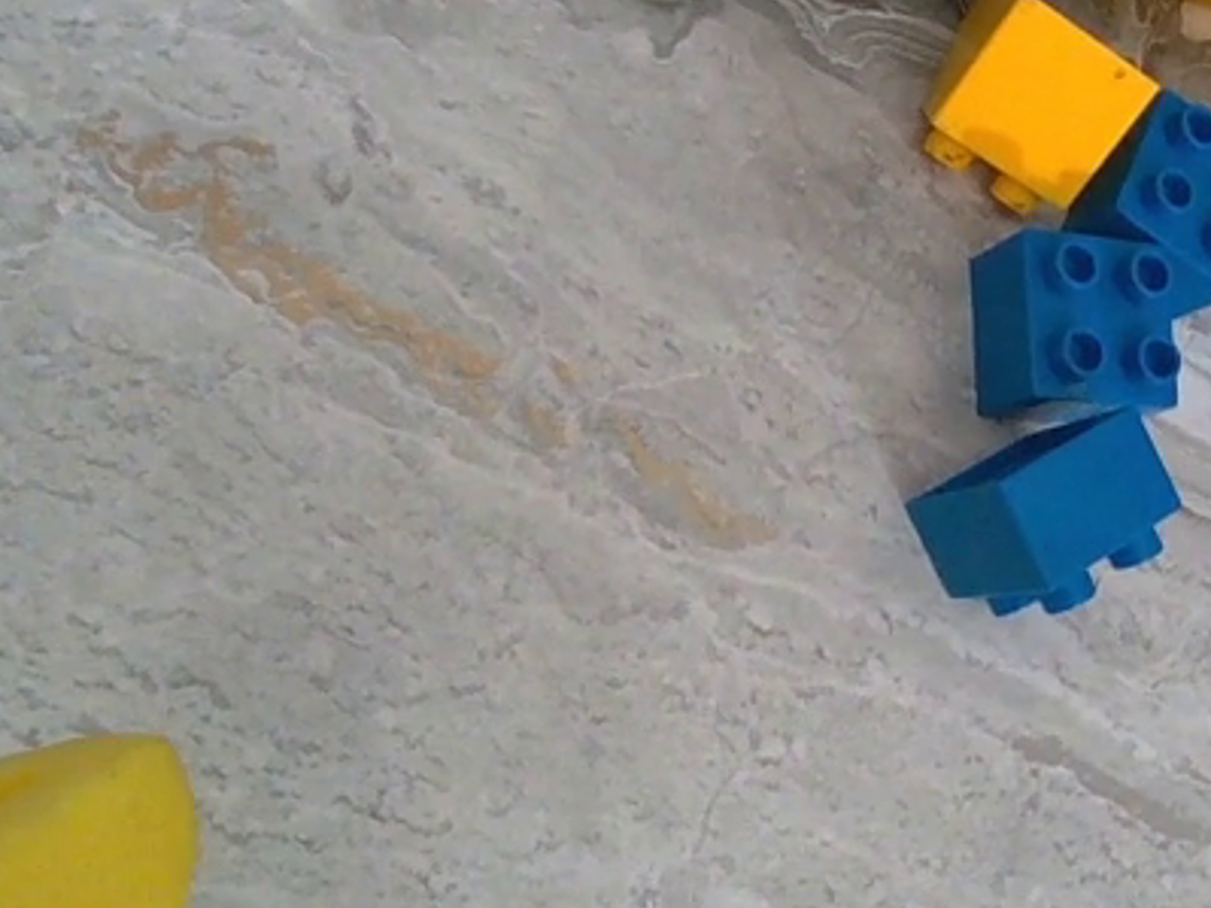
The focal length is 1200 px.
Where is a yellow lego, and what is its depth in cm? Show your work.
Pixel: (1033, 98)
Edge pixels: (951, 53), (1104, 162)
Apparent size = √((1104 − 951)² + (162 − 53)²) = 188 px
Real size ≈ 3.5 cm
Distance from the camera = focal length × real size / apparent size = 1200 × 3.5 / 188 = 22.3 cm
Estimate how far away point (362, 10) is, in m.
0.199
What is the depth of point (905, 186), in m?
0.230
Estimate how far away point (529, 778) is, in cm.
18.1
